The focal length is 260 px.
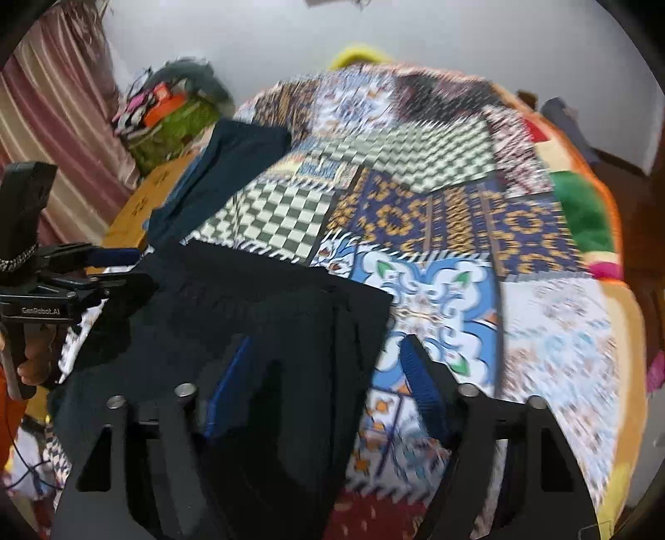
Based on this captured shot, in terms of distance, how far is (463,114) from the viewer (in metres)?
0.34

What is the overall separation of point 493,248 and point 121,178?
6.537ft

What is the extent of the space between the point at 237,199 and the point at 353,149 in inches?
6.69

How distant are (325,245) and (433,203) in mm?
149

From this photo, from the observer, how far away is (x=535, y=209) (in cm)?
20.4

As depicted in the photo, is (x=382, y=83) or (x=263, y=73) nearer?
(x=382, y=83)

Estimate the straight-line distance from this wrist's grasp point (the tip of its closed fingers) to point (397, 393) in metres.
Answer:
0.07

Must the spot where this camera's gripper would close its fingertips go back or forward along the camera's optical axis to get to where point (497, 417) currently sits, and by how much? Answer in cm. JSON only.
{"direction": "back", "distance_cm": 7.0}

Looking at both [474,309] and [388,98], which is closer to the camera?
[474,309]

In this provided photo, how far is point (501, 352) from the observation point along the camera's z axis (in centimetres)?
14.4

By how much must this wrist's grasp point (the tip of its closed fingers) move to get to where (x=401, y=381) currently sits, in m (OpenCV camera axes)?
(0.051, 0.037, 0.032)

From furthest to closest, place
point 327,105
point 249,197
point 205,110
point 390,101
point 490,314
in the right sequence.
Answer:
point 205,110 → point 327,105 → point 390,101 → point 249,197 → point 490,314

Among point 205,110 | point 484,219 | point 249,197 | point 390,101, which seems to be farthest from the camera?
point 205,110

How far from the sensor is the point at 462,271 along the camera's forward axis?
0.20 metres

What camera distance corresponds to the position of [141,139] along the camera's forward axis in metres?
1.15

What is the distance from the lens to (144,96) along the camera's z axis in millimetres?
972

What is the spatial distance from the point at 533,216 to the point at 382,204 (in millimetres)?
175

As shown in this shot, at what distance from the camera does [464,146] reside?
1.029 feet

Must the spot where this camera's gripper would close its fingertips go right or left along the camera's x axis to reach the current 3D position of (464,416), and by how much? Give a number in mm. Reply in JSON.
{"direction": "right", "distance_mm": 41}

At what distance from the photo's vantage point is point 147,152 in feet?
4.11

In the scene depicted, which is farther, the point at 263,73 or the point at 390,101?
the point at 263,73

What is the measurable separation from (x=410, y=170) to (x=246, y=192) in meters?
0.22

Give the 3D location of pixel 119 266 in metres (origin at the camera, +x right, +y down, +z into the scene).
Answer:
(-0.202, -0.008, 0.191)

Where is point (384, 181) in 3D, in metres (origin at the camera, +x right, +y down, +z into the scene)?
(0.071, -0.115, 0.297)

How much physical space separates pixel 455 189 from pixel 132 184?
1.88m

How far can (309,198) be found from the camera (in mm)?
284

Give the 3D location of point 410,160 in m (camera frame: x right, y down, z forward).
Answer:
(0.123, -0.168, 0.338)
